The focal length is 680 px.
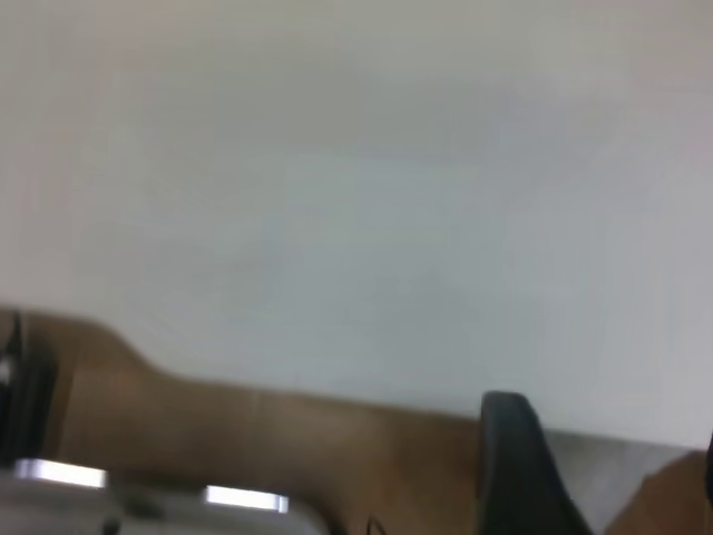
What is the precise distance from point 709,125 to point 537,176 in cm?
11.1

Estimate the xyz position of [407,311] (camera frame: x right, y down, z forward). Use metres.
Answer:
(0.033, 0.022, 0.394)

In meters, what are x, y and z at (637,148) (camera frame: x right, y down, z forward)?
(0.173, -0.075, 0.413)

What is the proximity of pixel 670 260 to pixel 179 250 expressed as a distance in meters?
0.29

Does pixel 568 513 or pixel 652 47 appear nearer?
pixel 568 513

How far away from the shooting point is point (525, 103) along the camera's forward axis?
0.42 meters

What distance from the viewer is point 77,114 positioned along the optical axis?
1.342 feet

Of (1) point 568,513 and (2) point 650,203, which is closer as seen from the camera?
(1) point 568,513

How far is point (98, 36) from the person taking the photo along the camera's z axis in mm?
416

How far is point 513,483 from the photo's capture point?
0.09 m

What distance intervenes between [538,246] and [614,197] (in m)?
0.06

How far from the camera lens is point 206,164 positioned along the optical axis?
15.97 inches

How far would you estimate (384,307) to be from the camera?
39.4cm

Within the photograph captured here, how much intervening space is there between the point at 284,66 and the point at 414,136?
0.297 feet

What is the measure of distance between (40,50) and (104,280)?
14.8 cm

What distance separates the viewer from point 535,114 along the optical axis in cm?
41.5

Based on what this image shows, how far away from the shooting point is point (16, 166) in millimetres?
403

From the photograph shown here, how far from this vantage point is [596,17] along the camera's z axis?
425 millimetres

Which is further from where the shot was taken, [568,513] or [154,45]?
[154,45]

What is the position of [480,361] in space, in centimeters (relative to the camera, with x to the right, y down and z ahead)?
(7.5, 5.1, 39.0)

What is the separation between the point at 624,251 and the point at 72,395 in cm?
33.0
